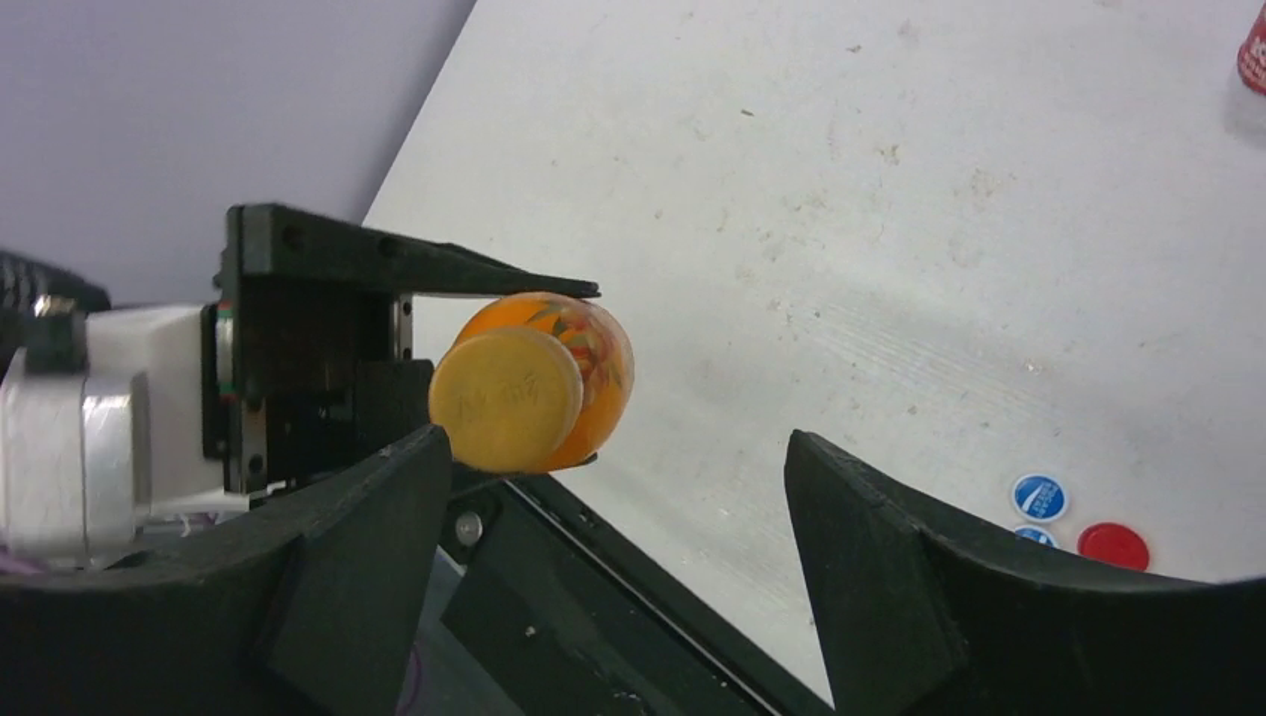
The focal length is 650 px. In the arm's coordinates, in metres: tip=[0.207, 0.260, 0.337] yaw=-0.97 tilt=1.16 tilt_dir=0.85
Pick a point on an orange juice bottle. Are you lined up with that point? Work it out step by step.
Orange juice bottle: at (533, 372)
Spot straight below the gripper: (873, 479)
Offset right in the image ≈ -0.027 m
Offset up in the image ≈ 0.019 m
Image right, in the arm's axes = (cos(yaw), sin(yaw)) = (cos(-0.97), sin(-0.97)) = (0.565, -0.825)
Image up, in the arm's axes = (-sin(yaw), cos(yaw)) = (0.825, 0.565)
Move = offset right * image right + offset up * image up = -0.027 * (0.565, -0.825) + 0.019 * (0.825, 0.565) = (0.000, 0.033) m
New position = tip + move = (0.207, 0.260) + (0.000, 0.033) = (0.207, 0.293) m
Length of the move = sqrt(0.000^2 + 0.033^2) = 0.033 m
Lined up (within 0.02 m)? 0.033 >= 0.02, so no
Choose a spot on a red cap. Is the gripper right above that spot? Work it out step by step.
Red cap: at (1109, 543)
Spot straight below the gripper: (873, 479)
Offset right in the image ≈ 0.125 m
Offset up in the image ≈ -0.038 m
Image right, in the arm's axes = (cos(yaw), sin(yaw)) = (cos(-0.97), sin(-0.97)) = (0.565, -0.825)
Image up, in the arm's axes = (-sin(yaw), cos(yaw)) = (0.825, 0.565)
Move = offset right * image right + offset up * image up = 0.125 * (0.565, -0.825) + (-0.038) * (0.825, 0.565) = (0.039, -0.125) m
New position = tip + move = (0.207, 0.260) + (0.039, -0.125) = (0.246, 0.135) m
Length of the move = sqrt(0.039^2 + (-0.125)^2) = 0.131 m
Lined up (within 0.02 m)? 0.131 >= 0.02, so no
